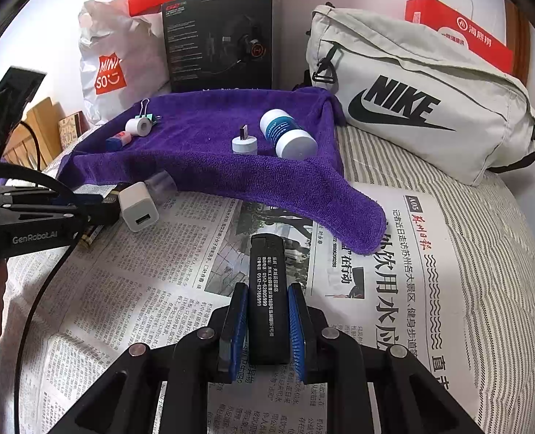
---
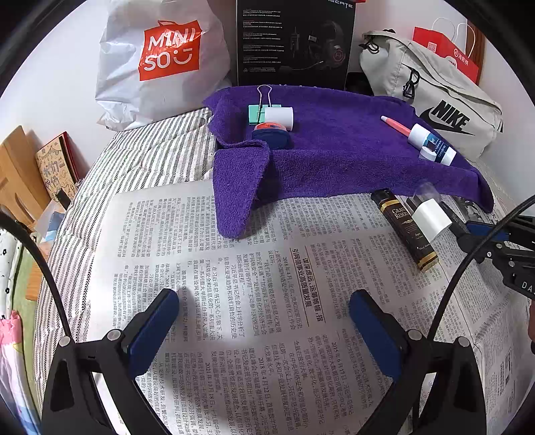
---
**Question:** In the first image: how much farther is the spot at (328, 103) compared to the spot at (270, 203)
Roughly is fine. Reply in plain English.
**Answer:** The depth gap between the spot at (270, 203) and the farther spot at (328, 103) is 9 cm.

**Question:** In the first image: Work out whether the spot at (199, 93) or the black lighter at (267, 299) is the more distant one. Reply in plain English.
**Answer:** Between the spot at (199, 93) and the black lighter at (267, 299), the more distant from the lens is the spot at (199, 93).

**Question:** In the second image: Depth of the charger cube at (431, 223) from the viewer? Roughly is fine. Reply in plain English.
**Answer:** The camera's distance to the charger cube at (431, 223) comes out to 12 cm.

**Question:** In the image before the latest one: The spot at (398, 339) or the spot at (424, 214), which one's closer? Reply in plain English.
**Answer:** Between the spot at (424, 214) and the spot at (398, 339), the one closer to the camera is the spot at (398, 339).

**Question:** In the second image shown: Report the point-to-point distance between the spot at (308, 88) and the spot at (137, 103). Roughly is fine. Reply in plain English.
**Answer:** Going straight from the spot at (308, 88) to the spot at (137, 103) covers 26 cm.

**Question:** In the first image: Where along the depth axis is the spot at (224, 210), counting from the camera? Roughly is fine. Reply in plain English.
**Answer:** From where the picture was taken, the spot at (224, 210) is about 17 cm away.

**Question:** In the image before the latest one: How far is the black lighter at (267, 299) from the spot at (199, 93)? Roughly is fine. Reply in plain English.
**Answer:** The distance of the black lighter at (267, 299) from the spot at (199, 93) is about 34 cm.

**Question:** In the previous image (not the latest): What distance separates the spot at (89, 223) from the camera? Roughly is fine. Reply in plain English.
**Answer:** Along the camera's viewing axis, the spot at (89, 223) is 14 cm out.

